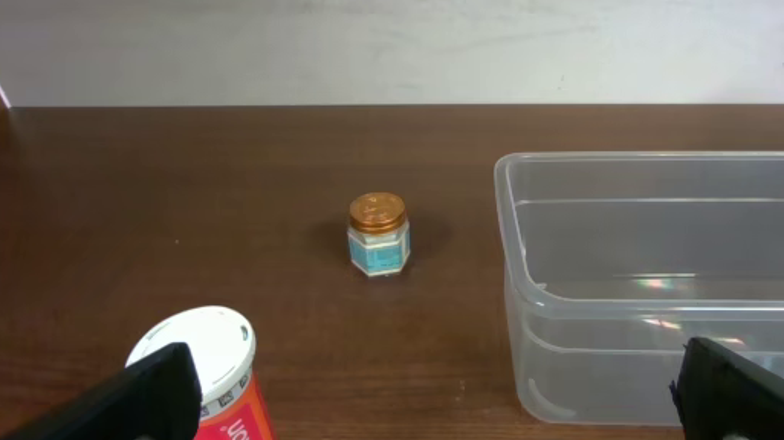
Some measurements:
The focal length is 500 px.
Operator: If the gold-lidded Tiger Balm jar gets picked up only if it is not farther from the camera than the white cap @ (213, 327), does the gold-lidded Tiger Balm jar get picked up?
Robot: no
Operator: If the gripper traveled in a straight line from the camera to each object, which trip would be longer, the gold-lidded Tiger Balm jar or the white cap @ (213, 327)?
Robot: the gold-lidded Tiger Balm jar
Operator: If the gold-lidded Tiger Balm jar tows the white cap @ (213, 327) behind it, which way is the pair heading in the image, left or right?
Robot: right
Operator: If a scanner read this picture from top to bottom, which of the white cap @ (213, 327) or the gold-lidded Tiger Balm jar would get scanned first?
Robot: the gold-lidded Tiger Balm jar
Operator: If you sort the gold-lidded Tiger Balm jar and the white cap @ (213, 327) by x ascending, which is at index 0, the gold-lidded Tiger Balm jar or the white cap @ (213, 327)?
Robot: the white cap
